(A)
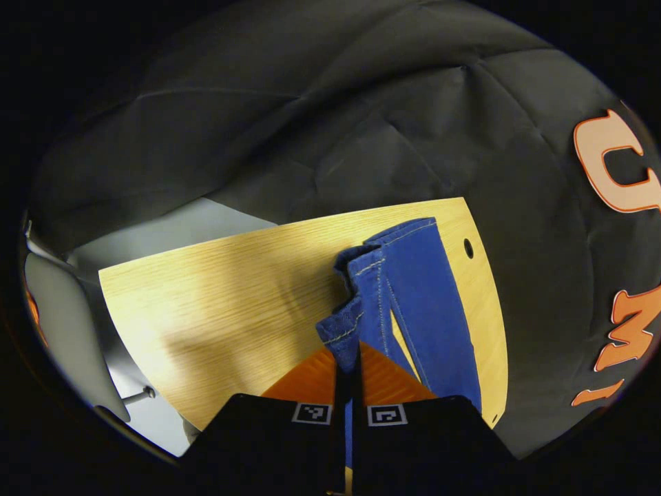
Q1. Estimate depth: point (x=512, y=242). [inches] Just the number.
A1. 18.1

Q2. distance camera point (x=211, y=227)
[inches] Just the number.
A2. 39.0

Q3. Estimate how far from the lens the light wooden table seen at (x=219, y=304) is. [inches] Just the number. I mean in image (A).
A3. 6.3

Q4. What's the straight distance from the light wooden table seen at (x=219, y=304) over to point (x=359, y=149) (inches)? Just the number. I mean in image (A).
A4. 26.9

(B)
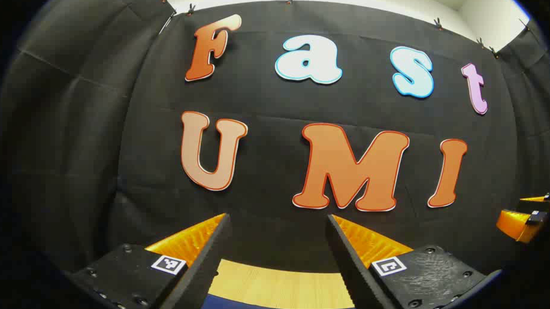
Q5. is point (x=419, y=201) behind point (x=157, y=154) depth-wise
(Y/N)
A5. N.

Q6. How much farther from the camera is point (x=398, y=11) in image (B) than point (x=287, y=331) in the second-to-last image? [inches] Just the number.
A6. 15.0

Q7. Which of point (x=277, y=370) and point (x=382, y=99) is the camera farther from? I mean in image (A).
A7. point (x=382, y=99)

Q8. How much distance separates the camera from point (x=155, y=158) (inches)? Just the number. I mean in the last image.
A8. 26.7

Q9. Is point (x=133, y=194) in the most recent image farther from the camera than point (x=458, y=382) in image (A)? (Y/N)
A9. Y.

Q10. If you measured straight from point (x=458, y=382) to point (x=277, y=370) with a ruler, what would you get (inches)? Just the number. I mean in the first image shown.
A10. 15.2

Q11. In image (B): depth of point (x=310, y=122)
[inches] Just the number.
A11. 24.1

